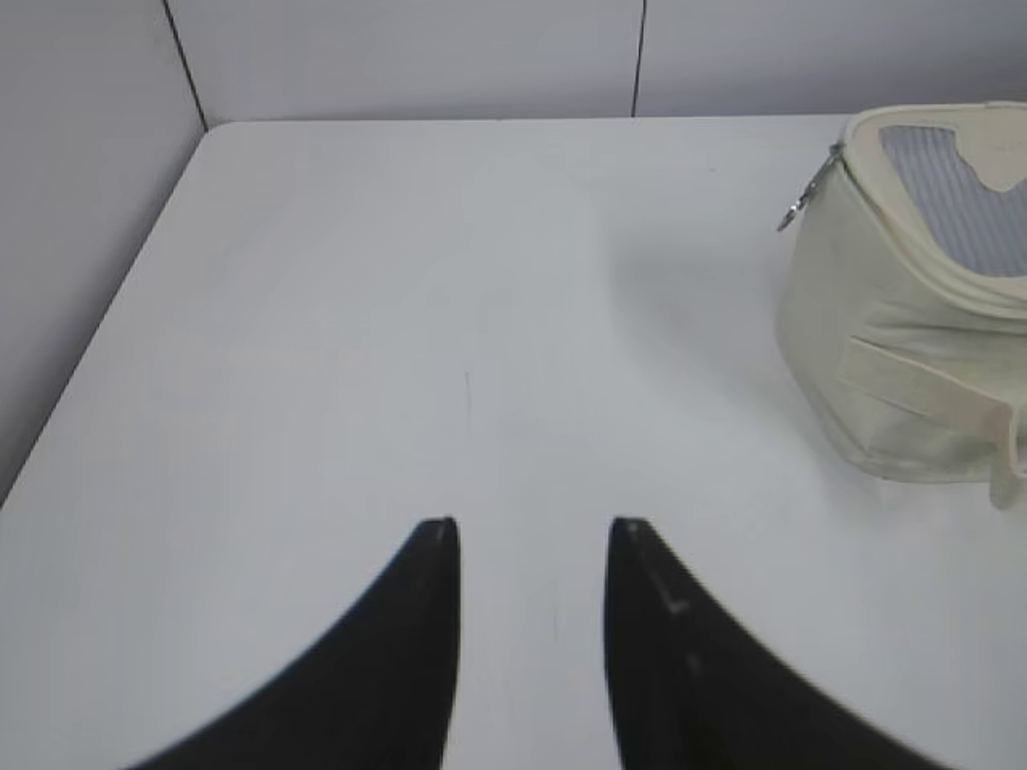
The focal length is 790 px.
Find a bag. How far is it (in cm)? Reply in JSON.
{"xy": [904, 313], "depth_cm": 36.6}
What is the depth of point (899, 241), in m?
0.359
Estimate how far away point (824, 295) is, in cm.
42.4
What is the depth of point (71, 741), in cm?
34.1
